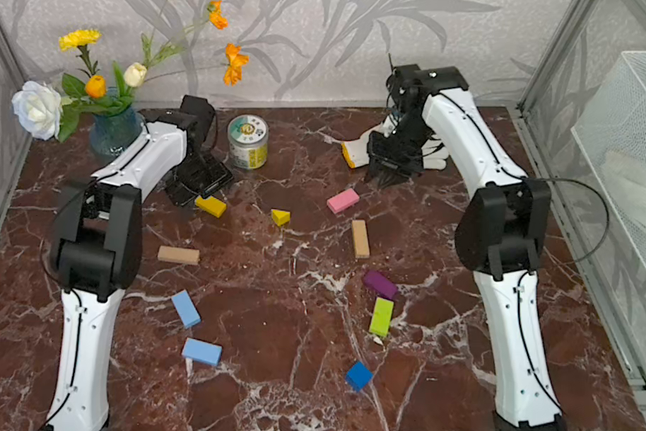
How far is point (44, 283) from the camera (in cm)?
95.0
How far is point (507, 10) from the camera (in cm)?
109.0
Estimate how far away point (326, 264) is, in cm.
97.8
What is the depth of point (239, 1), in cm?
106.7
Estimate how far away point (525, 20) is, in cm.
110.6
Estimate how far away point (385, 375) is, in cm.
84.7
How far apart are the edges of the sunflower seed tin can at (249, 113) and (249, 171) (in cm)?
12.3
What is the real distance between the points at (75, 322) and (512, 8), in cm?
101.5
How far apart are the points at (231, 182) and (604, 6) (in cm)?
80.3
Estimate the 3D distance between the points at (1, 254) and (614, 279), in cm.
117.2
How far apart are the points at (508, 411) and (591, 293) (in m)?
0.414
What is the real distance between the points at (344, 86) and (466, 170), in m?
0.583
